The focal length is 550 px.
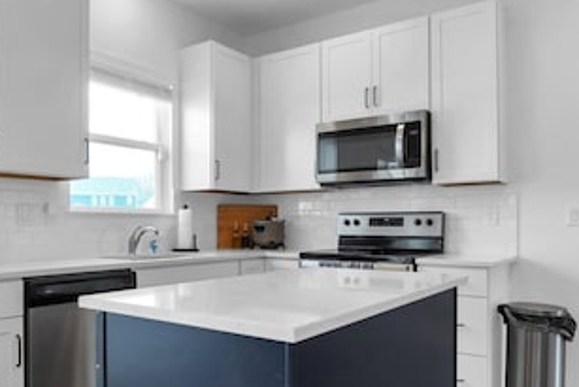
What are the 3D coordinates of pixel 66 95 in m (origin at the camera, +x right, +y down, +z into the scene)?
(-1.18, -0.51, 2.82)

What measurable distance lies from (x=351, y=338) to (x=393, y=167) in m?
2.54

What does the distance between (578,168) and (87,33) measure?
2.94 m

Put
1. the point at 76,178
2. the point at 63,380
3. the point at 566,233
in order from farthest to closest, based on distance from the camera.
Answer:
the point at 566,233 > the point at 76,178 > the point at 63,380

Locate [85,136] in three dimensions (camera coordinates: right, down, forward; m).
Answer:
(-1.12, -0.31, 2.93)

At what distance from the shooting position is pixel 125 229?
11.7 feet

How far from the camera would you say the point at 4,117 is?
251 cm

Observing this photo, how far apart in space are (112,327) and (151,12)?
10.2ft

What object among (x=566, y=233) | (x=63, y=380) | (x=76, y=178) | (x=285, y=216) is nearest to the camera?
(x=63, y=380)

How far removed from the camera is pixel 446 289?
1933mm

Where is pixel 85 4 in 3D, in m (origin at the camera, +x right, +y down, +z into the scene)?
(-1.11, -1.01, 2.94)

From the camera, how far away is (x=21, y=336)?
220cm

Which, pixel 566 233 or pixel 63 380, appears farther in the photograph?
pixel 566 233

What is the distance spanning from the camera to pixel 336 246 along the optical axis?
4.32 m

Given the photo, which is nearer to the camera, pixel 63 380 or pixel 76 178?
pixel 63 380

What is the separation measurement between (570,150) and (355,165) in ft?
4.12

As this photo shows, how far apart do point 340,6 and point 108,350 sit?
143 inches

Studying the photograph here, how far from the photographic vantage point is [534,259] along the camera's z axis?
361 cm

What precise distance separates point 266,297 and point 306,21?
11.9 ft

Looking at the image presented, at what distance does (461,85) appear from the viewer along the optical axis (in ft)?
11.8

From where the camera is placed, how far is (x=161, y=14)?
13.1ft

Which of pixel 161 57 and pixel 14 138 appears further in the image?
pixel 161 57

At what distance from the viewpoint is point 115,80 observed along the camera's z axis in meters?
3.63
